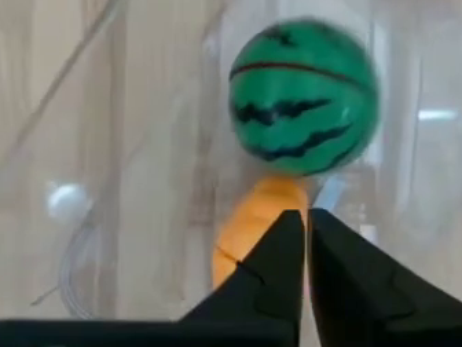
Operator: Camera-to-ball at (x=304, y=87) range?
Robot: About 15.1 cm
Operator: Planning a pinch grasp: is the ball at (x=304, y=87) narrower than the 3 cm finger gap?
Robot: Nope
